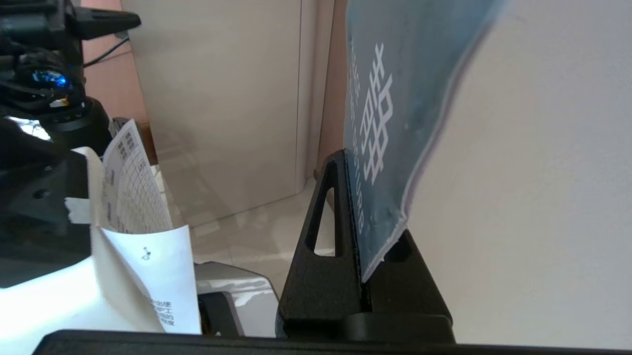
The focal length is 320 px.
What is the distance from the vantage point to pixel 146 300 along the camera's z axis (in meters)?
0.251

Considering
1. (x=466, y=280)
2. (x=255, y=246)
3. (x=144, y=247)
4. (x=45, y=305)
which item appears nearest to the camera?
(x=45, y=305)

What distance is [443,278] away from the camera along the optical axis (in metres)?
0.569

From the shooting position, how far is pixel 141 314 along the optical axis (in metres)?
0.239

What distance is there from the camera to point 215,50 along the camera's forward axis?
0.713m

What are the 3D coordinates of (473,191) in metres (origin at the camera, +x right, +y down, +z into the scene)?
(0.215, 0.019, 0.435)

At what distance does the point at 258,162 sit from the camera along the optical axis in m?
1.023

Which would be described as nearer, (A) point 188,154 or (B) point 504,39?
(B) point 504,39

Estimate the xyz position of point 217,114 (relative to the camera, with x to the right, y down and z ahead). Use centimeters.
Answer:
(-25.8, -16.8, 83.3)

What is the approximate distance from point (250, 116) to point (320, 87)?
8.76 inches

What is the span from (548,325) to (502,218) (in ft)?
0.492

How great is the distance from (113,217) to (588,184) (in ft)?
1.402

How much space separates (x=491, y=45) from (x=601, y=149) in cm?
14.8

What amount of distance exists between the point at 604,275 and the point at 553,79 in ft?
0.681

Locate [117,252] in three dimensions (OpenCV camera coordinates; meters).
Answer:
(-0.139, 0.052, 0.221)

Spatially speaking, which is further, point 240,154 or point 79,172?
point 240,154

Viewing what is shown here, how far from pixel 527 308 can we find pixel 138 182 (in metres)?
0.511

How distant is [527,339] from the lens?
1.465ft

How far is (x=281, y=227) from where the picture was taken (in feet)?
3.690

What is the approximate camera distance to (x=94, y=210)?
214mm

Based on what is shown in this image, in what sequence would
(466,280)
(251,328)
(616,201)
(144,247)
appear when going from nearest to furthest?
(144,247), (616,201), (466,280), (251,328)

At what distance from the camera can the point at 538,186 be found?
0.350 metres

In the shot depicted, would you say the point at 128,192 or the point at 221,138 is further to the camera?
the point at 221,138
